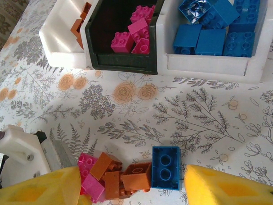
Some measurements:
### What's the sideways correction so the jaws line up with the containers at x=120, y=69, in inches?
0.6 inches to the left

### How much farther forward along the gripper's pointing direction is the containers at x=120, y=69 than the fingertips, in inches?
8.3 inches

